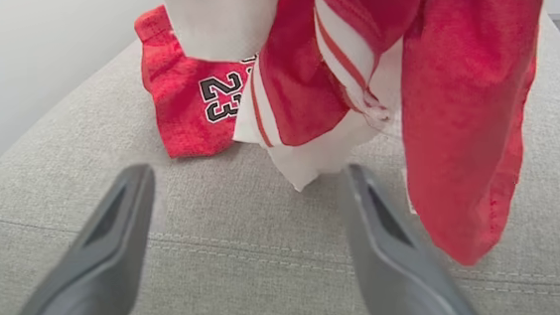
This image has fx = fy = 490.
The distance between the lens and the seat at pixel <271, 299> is 30.2 cm.
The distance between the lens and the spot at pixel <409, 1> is 18.6 cm.
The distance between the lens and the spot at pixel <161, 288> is 32.1 cm.
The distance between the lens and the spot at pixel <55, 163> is 39.0 cm.
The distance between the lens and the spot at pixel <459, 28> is 18.5 cm.
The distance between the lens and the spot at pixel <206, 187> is 33.9 cm.
